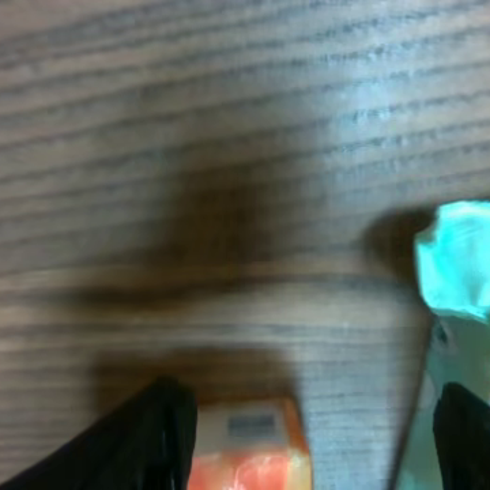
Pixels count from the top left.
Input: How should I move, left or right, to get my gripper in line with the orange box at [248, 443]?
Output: Left.
